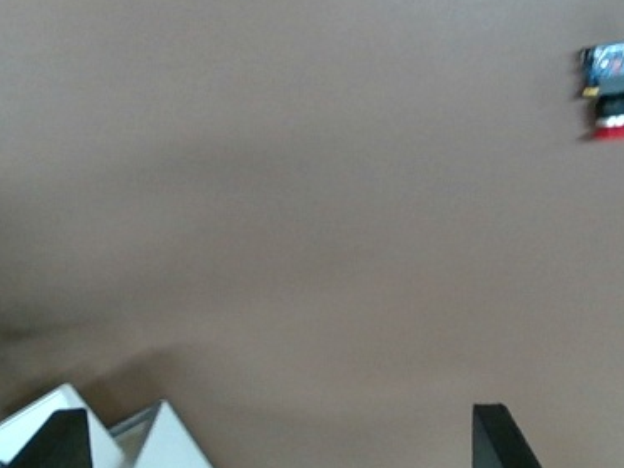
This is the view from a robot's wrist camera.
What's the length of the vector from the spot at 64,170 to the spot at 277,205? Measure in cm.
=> approximately 18.9cm
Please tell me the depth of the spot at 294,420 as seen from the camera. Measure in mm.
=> approximately 632mm
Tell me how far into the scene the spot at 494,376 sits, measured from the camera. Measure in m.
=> approximately 0.615m
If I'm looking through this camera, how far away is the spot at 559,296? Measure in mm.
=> approximately 590mm
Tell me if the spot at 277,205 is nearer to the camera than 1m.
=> yes
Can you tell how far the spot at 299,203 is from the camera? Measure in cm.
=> approximately 57.2cm
